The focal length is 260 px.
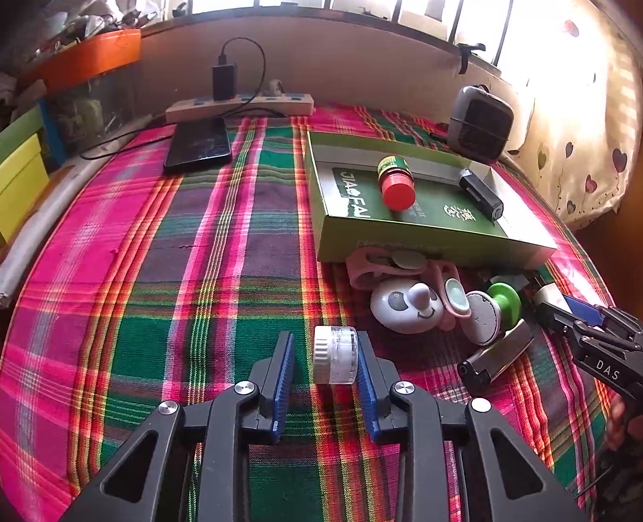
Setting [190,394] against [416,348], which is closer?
[190,394]

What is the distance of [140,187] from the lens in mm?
203

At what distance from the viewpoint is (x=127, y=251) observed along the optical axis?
15.0 centimetres

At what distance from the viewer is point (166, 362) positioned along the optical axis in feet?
0.353

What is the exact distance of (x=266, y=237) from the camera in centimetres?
17.4

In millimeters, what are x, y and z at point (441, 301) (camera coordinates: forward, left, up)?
(136, -70, -23)

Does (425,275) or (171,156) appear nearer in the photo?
(425,275)

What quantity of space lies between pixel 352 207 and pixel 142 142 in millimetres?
331

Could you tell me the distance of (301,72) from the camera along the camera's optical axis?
414 mm

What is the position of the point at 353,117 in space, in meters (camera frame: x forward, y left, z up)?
(0.401, -0.057, 0.255)

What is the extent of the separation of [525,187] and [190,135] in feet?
1.913

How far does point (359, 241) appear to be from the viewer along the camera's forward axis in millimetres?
148

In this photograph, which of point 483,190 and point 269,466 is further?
point 483,190

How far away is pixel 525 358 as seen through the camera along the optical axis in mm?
132

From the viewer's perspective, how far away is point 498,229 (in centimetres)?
23.1

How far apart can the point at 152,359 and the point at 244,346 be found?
0.175 feet

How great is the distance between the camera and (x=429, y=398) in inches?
2.72

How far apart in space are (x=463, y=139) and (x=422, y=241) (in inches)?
13.37

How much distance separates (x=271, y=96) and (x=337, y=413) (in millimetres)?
454

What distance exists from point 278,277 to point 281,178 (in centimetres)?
11.5

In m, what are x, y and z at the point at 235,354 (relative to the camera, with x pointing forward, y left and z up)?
(0.117, 0.043, -0.047)

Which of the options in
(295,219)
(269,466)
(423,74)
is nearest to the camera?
(269,466)

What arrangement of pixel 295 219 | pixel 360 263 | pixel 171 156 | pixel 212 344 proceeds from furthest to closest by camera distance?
pixel 171 156 > pixel 295 219 > pixel 360 263 > pixel 212 344
